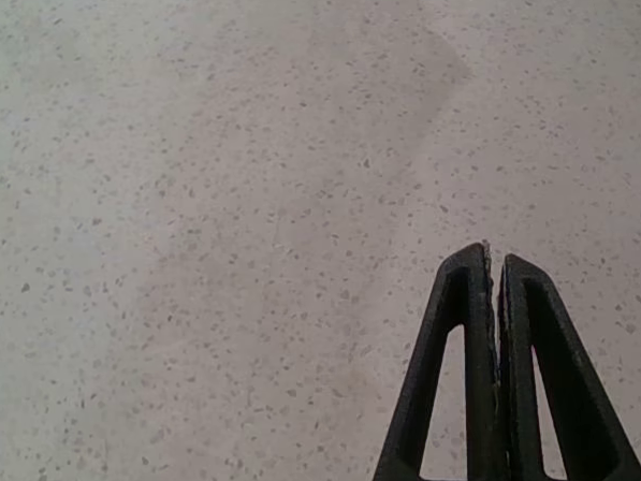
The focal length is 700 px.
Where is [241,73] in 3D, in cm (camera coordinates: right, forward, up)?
(-3.5, 33.5, 7.6)

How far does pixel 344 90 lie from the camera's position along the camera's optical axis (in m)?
0.32

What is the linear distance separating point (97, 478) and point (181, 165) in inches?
5.25

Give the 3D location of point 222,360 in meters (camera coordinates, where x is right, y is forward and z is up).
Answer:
(-0.037, 0.274, -0.047)

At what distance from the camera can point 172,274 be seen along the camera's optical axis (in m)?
0.29

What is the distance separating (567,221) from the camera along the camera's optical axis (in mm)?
281

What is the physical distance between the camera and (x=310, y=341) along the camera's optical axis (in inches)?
10.74

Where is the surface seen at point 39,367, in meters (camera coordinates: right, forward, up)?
(-0.108, 0.284, -0.050)

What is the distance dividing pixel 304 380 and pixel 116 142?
0.14 meters

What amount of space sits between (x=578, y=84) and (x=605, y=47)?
0.084 feet

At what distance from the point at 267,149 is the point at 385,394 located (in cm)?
12.0

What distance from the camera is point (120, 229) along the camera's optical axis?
0.31m

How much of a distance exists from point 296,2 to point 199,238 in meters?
0.13

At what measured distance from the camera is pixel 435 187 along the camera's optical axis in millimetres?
296

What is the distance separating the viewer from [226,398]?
267 mm

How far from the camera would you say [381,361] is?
0.870 feet

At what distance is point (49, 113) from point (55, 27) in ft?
0.16

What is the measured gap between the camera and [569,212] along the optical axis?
28.3 cm
